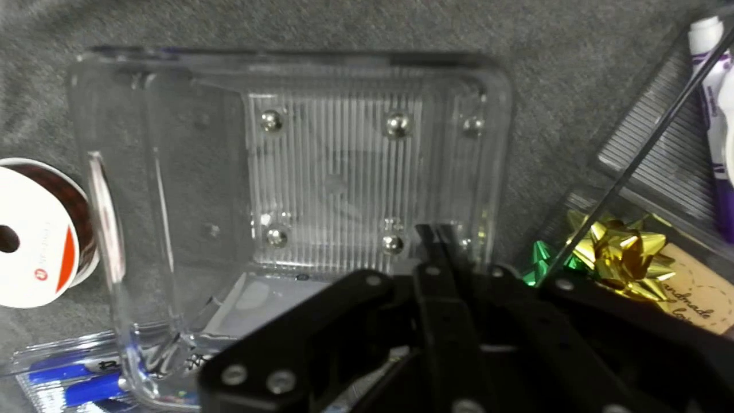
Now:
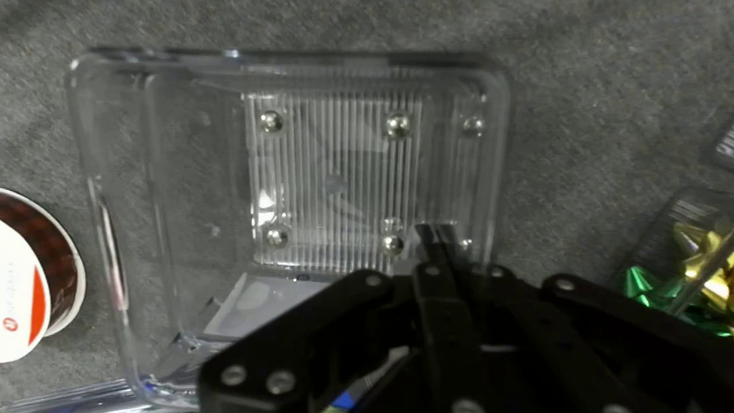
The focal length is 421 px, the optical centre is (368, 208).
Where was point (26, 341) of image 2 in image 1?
[54, 289]
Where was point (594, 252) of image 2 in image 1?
[512, 230]
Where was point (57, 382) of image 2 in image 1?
[69, 330]
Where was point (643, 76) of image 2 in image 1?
[548, 101]
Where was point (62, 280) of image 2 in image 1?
[86, 239]
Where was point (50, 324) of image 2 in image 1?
[76, 276]
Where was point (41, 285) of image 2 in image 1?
[72, 241]
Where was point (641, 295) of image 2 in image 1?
[540, 260]
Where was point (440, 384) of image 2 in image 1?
on the gripper
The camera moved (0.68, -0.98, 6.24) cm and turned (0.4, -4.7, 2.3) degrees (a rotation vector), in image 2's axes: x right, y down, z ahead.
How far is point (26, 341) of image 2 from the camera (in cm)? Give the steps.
Match in image 1: (54, 289)
Lens distortion: small
With the camera's turn undone = (54, 289) rotated by (-0.4, 4.7, -2.3) degrees = (108, 299)
Shift in x = 108 - 26 = 82 px
Pixels from centre = 108 - 368 = -260 px
Depth = (focal length · move right - pixels from centre · move ahead) / shift = (421 · 0.68 - (-260) · 6.24) / 82 = (286.28 - (-1622.4)) / 82 = 1908.68 / 82 = 23.3 cm
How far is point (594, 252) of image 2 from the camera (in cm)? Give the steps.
Match in image 1: (512, 230)
Lens distortion: small
With the camera's turn undone = (512, 230) rotated by (-0.4, 4.7, -2.3) degrees = (553, 227)
Shift in x = 553 - 594 = -41 px
Pixels from centre = 553 - 368 = 185 px
Depth = (focal length · move right - pixels from centre · move ahead) / shift = (421 · 0.68 - 185 · 6.24) / (-41) = (286.28 - 1154.4) / (-41) = -868.12 / (-41) = 21.2 cm
